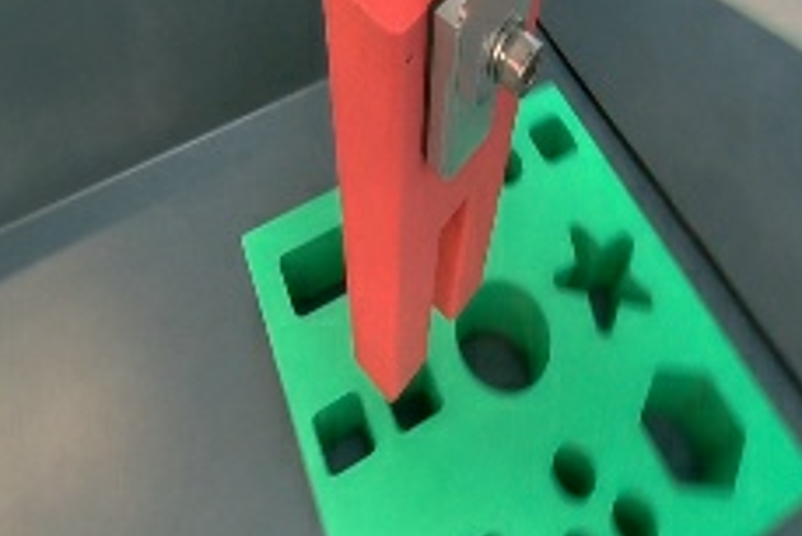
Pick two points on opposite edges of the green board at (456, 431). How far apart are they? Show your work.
Actual span: about 22.7 cm
Edges: (317, 499), (704, 311)
Span in the image = sqrt((704 - 317)^2 + (499 - 311)^2) = 430 px
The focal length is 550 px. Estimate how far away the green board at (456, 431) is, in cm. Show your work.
Depth = focal length * actual span / span in the image = 550 * 22.7 / 430 = 29.0 cm
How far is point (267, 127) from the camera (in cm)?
43.3
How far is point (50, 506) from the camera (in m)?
0.311
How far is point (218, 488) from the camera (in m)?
0.314
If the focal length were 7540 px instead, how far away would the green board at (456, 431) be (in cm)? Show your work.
Depth = focal length * actual span / span in the image = 7540 * 22.7 / 430 = 398.0 cm
